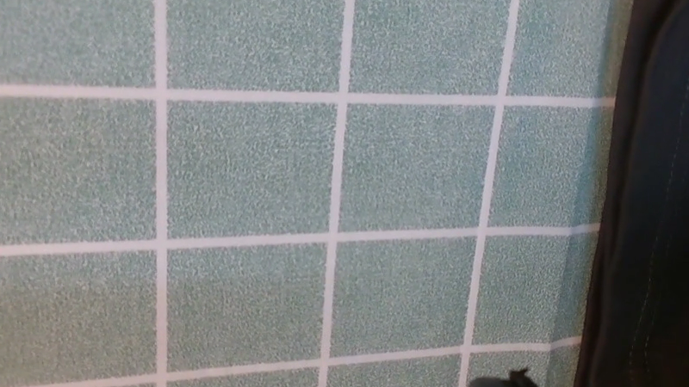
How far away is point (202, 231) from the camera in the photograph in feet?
0.687

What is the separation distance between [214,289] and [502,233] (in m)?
0.091

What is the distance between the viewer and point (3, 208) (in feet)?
0.624

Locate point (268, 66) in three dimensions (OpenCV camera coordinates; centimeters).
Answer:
(-2.0, -3.3, 20.4)

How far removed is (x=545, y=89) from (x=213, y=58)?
0.099 metres

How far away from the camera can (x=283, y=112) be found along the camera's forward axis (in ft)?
0.685

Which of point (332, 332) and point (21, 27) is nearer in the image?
point (21, 27)

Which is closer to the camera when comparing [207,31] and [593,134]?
[207,31]

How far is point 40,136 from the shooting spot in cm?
18.9

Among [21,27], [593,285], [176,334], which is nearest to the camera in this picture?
[21,27]

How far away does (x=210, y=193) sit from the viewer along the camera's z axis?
20.7 cm

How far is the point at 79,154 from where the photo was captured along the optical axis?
0.193 metres

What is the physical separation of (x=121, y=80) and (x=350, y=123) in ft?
0.202

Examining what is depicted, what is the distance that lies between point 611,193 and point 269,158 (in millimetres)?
112

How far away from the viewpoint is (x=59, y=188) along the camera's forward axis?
7.63 inches

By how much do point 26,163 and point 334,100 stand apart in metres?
0.080

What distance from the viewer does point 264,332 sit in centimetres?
22.4

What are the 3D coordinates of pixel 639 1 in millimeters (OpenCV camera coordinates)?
(86, -56, 233)

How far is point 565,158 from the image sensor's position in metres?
0.243

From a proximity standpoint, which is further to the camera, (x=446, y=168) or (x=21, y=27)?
(x=446, y=168)

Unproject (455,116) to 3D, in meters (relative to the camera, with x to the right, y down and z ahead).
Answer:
(0.032, -0.022, 0.226)

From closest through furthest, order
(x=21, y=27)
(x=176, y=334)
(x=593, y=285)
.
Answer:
(x=21, y=27), (x=176, y=334), (x=593, y=285)

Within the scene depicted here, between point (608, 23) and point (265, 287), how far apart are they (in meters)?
0.127
